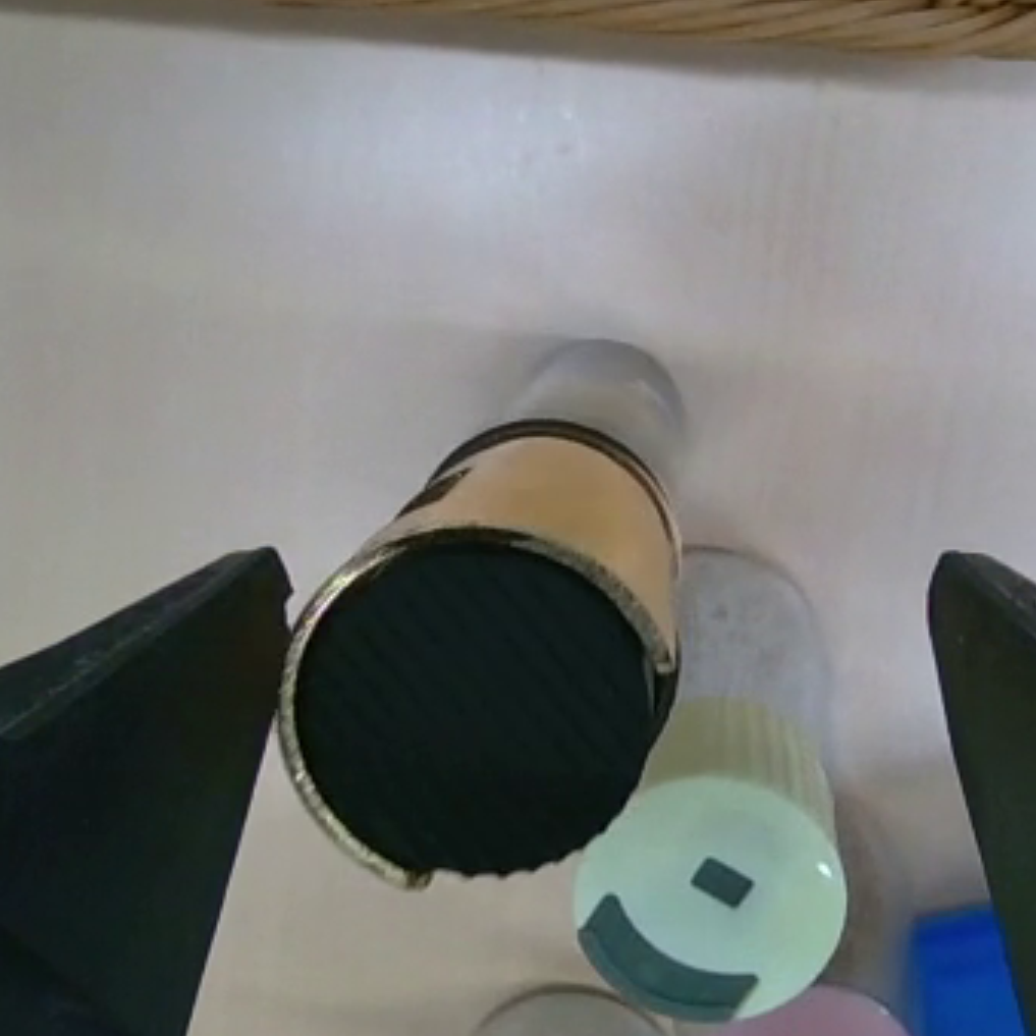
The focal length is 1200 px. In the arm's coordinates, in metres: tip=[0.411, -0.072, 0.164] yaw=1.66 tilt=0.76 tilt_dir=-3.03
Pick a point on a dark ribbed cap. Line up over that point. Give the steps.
Dark ribbed cap: pixel (472, 710)
Where the gripper would land: (606, 575)
Error right in the picture ~ -0.013 m
Error up in the picture ~ -0.008 m
Picture right, in the arm's axes = (cos(yaw), sin(yaw)) = (cos(1.66), sin(1.66)) = (-0.089, 0.996)
Picture up, in the arm's axes = (-sin(yaw), cos(yaw)) = (-0.996, -0.089)
Move = error right * picture right + error up * picture up = -0.013 * (-0.089, 0.996) + (-0.008) * (-0.996, -0.089) = (0.009, -0.012) m
Goal = tip + move = (0.411, -0.072) + (0.009, -0.012) = (0.420, -0.084) m
Distance to move = sqrt(0.009**2 + (-0.012)**2) = 0.015 m
Lined up before the move (within 0.02 m)? 0.015 < 0.02, so yes
